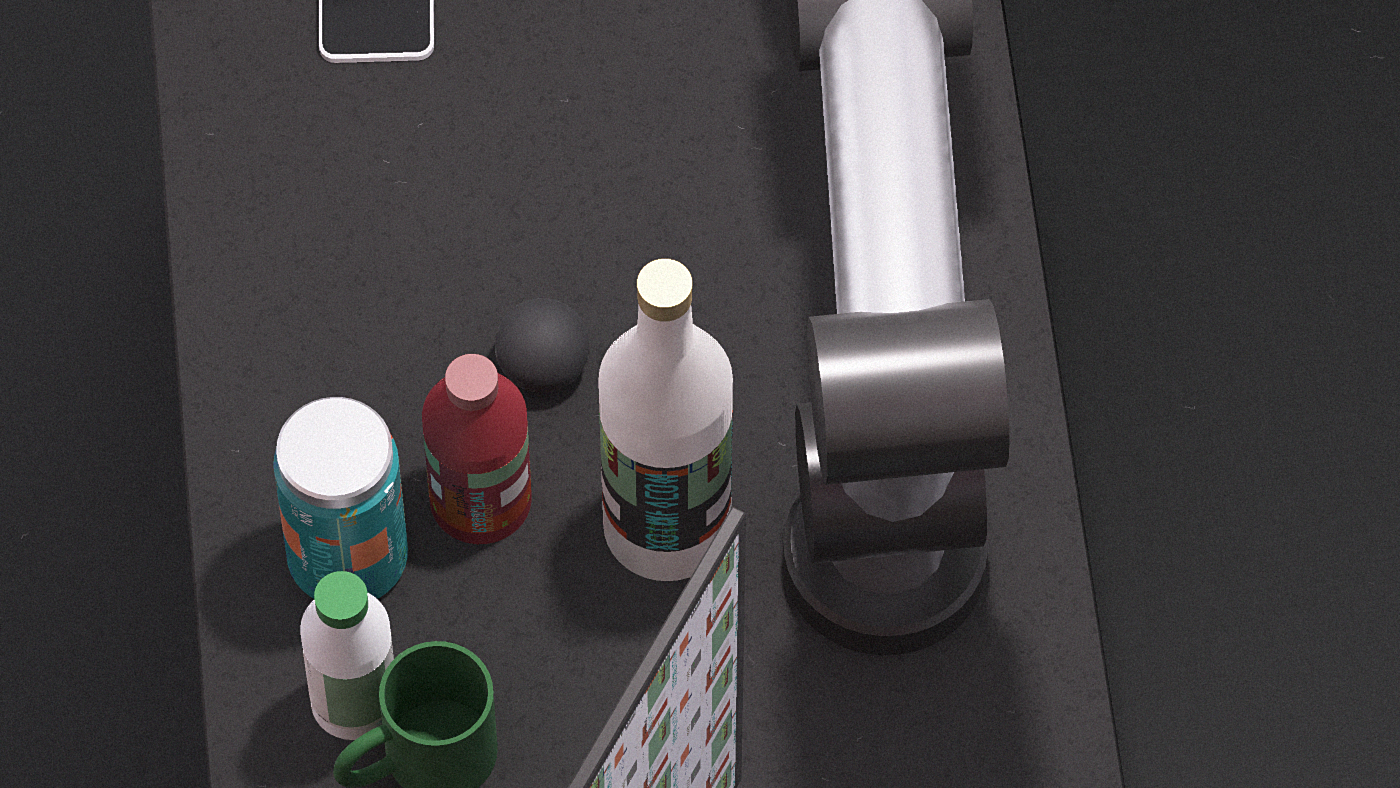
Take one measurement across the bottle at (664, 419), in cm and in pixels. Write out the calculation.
Physical size ≈ 7.4 cm
Endpoints: (600, 419), (731, 419)
Size in the image = 731 − 600 = 131 px
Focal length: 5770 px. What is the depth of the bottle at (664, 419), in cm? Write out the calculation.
Distance from the camera = focal length × physical size / size in the image = 5770 × 7.4 / 131 = 325.9 cm
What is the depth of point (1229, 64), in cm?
433.4
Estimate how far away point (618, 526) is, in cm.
337.6
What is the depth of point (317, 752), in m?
3.362
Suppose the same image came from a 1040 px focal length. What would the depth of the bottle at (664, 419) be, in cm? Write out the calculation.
Distance from the camera = focal length × physical size / size in the image = 1040 × 7.4 / 131 = 58.7 cm
